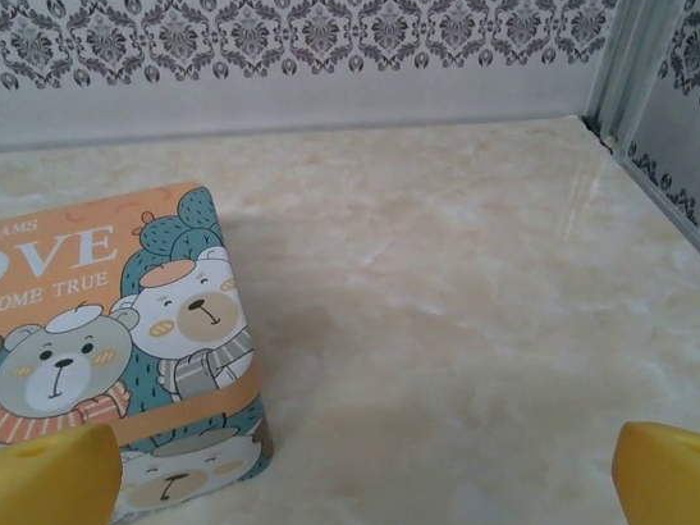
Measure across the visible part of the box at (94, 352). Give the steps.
Physical span ≈ 14.0 cm
Endpoints: (65, 208), (128, 518)
Span in the image = √((128 - 65)² + (518 - 208)²) = 316 px
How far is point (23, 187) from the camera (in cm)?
38.0
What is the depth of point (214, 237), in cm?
22.2
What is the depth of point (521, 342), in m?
0.27
